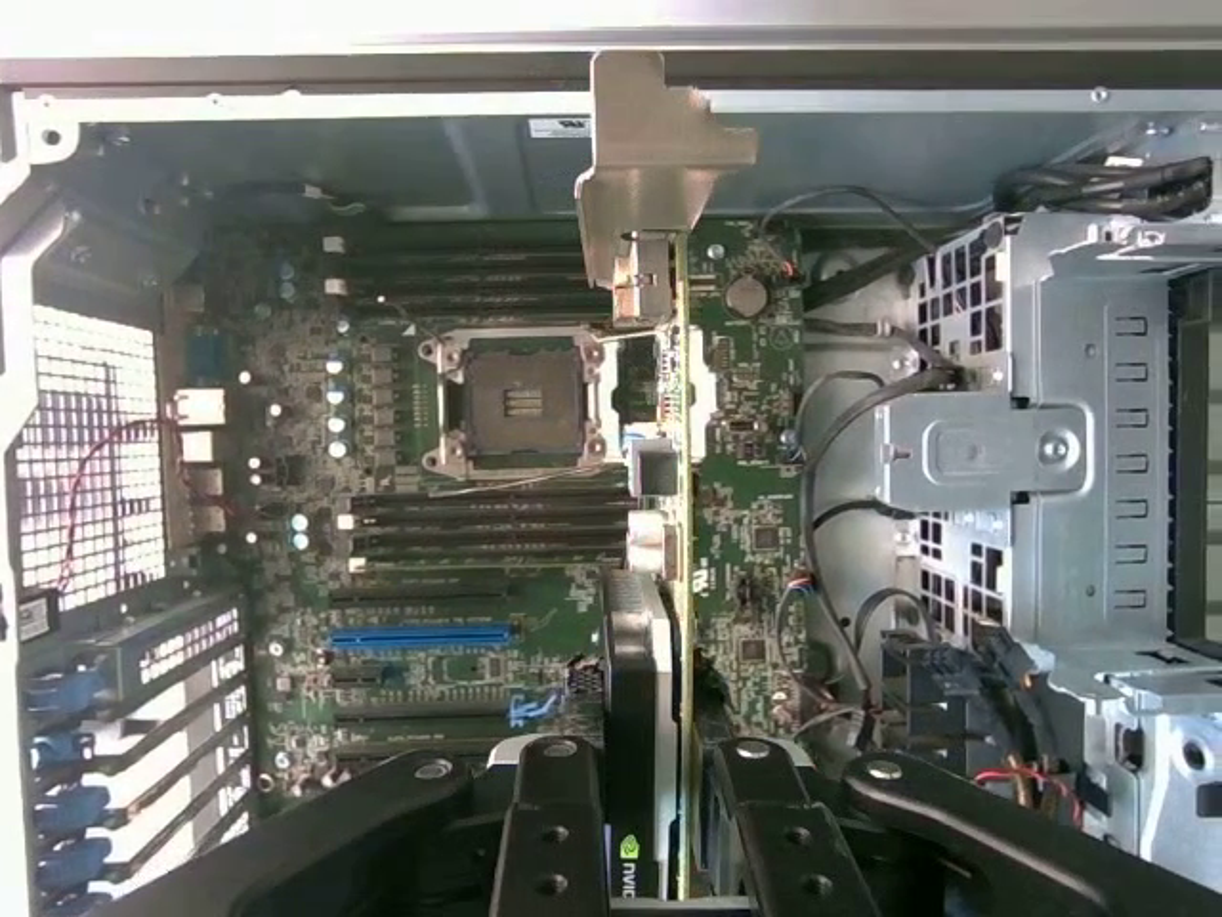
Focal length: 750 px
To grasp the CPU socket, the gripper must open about 85 mm.
